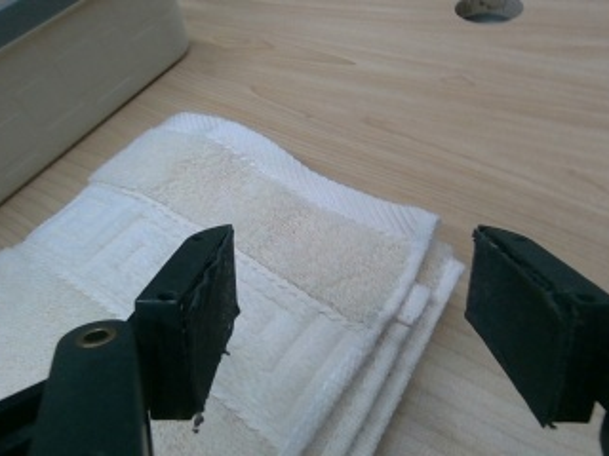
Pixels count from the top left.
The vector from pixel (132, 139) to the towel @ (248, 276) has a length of 7 inches.
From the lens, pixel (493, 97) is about 10 inches away.
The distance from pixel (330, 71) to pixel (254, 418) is 9 inches.
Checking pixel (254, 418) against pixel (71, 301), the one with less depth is pixel (254, 418).
